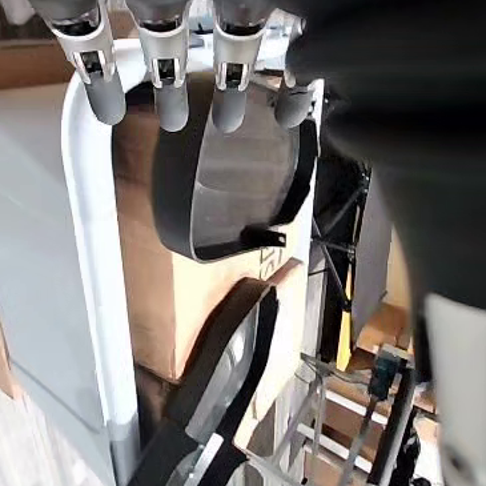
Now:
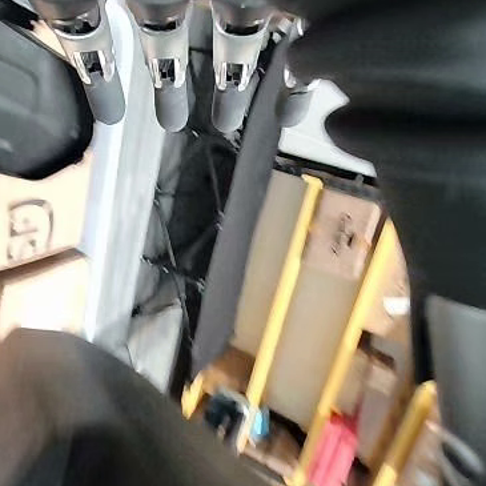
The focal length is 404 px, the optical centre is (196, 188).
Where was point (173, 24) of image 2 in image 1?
on the gripper
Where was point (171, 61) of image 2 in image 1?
on the gripper
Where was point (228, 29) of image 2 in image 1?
on the gripper
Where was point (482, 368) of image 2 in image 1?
on the gripper
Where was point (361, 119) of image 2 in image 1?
on the gripper
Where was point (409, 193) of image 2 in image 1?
on the gripper
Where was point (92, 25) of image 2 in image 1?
on the gripper
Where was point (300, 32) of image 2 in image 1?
on the gripper
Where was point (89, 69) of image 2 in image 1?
on the gripper
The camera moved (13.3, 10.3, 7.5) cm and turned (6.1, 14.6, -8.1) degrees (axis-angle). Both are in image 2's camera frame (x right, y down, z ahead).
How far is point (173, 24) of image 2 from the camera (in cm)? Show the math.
Same point in image 1: it moves with the camera, so can't triangulate
Depth by eye: about 12.4 cm
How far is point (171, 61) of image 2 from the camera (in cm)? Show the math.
Same point in image 1: it moves with the camera, so can't triangulate
Depth by eye: about 14.4 cm
